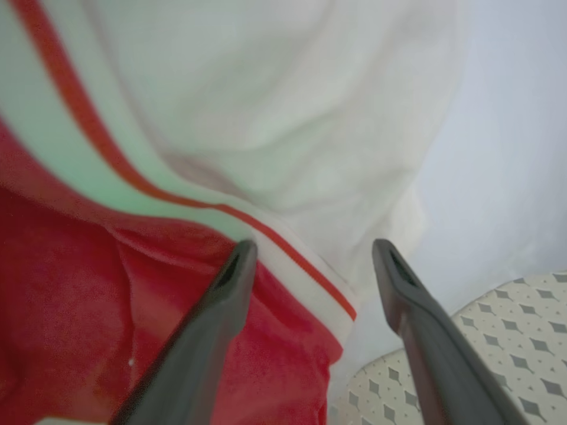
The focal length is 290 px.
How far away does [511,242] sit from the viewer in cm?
22.9

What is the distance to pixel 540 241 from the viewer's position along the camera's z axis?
9.14 inches

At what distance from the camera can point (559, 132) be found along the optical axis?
0.209m

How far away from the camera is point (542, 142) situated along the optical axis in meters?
0.208

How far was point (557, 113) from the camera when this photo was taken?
0.669ft
